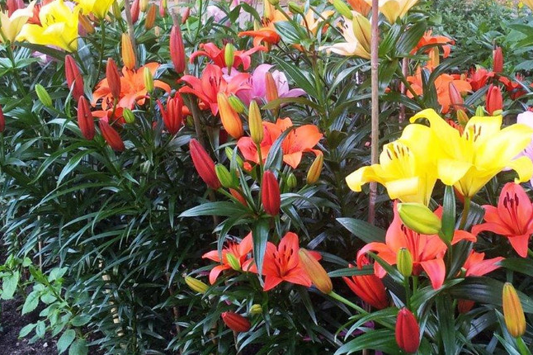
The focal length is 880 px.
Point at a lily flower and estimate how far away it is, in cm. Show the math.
Location: (476, 150)
Edges: (413, 132), (530, 162)
Size in the image = √((530 − 413)² + (162 − 132)²) = 121 px
Physical size ≈ 14.7 cm
Distance from the camera = focal length × physical size / size in the image = 880 × 14.7 / 121 = 106.9 cm
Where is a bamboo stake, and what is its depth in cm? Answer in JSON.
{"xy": [374, 104], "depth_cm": 125.2}
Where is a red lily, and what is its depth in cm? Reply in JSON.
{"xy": [517, 216], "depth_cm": 114.1}
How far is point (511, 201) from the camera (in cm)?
115.0
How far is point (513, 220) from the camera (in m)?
1.143
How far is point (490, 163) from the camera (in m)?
1.062
